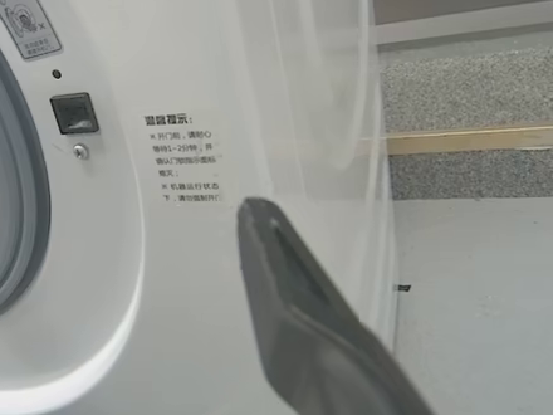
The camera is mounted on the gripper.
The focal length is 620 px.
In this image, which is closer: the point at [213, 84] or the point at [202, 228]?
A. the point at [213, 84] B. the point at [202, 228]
A.

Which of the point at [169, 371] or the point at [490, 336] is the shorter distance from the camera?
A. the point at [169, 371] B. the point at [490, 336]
A.

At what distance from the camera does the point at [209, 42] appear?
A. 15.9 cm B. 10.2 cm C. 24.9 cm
C.

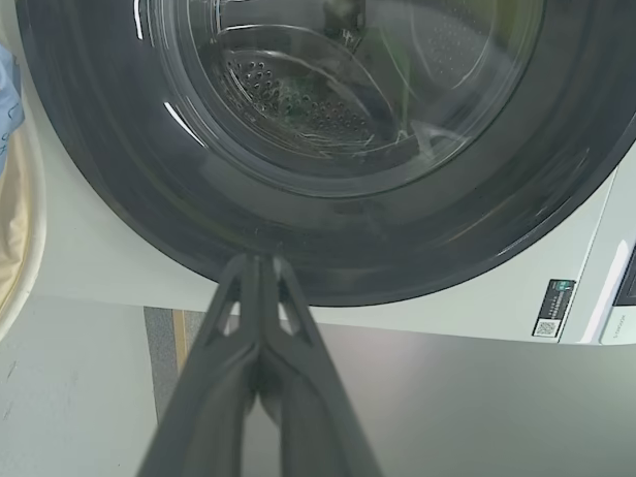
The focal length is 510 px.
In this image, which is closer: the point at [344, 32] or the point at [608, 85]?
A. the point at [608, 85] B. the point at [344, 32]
A.

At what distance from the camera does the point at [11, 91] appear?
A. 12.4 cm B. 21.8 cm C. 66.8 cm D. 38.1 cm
D.

